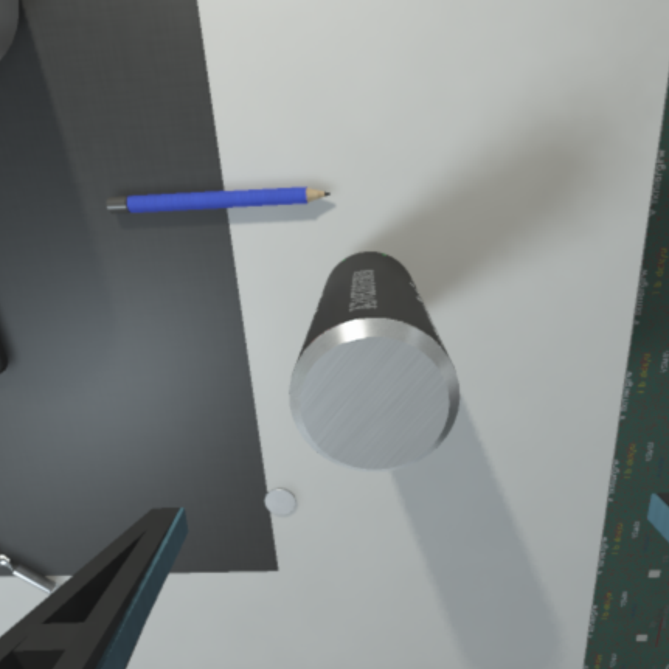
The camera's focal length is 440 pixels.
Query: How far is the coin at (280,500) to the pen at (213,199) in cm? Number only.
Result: 20.3
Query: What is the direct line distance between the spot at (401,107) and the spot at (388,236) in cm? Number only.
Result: 6.6
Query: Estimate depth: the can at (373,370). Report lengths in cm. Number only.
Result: 12.9
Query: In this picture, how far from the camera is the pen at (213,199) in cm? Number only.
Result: 23.8
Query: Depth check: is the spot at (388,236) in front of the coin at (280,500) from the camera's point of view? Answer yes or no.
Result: yes
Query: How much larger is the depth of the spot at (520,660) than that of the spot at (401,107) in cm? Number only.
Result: 12.7
